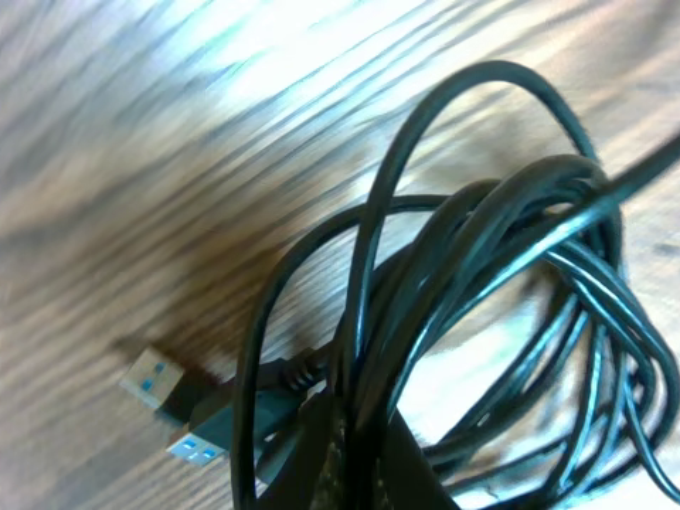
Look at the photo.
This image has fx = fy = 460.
Seen from the camera, the point at (531,191) lies at a depth of 10 centimetres.
As the crow flies, the point at (631,259) to the point at (237,248) is 13 centimetres.
The depth of the point at (631,259) is 15 centimetres.
